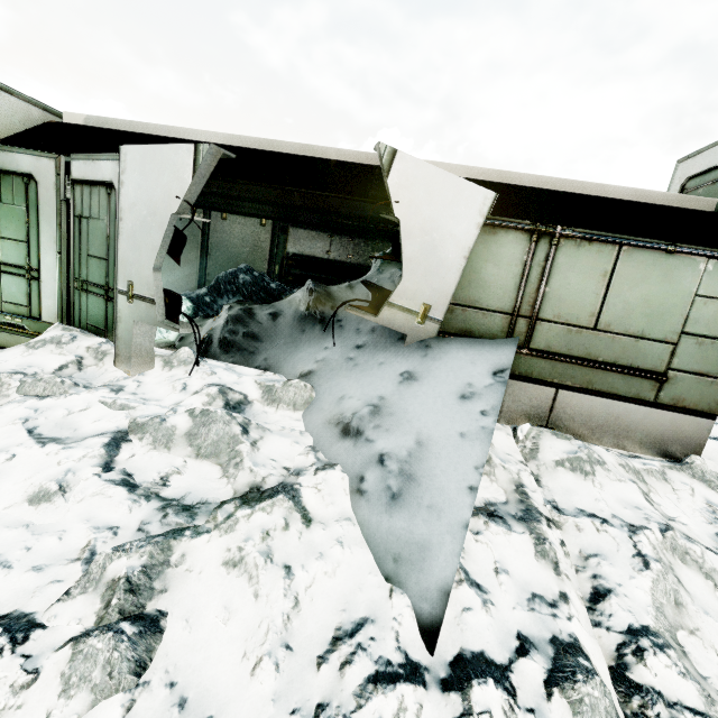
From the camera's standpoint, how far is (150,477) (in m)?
2.91

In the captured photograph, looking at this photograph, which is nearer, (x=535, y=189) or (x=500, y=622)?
(x=500, y=622)

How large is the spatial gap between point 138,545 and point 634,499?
416 cm

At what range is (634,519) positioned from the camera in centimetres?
315

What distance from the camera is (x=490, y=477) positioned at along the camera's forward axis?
3.58m

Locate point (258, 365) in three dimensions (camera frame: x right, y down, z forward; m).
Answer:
(-1.50, 0.09, 5.35)

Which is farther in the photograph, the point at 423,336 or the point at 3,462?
the point at 423,336

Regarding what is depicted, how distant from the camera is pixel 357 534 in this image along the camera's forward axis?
263 cm

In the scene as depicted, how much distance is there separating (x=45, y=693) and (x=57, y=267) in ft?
18.9

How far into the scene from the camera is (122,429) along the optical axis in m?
3.34

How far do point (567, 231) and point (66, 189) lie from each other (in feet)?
22.1

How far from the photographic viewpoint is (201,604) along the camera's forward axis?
202cm

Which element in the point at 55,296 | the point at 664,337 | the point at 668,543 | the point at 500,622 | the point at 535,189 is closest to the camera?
the point at 500,622

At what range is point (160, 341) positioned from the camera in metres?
6.58

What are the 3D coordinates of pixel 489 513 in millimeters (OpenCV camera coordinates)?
(1113, 1313, 3057)

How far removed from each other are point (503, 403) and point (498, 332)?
92 centimetres

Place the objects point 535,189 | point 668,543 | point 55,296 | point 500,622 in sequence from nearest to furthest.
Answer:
point 500,622 < point 668,543 < point 535,189 < point 55,296

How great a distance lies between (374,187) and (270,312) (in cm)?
266

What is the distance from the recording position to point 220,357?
561 centimetres

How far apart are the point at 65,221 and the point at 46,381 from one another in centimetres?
298

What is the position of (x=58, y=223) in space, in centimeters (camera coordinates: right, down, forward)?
(-440, -198, 527)

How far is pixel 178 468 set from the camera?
3088mm

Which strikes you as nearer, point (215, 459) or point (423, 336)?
point (215, 459)
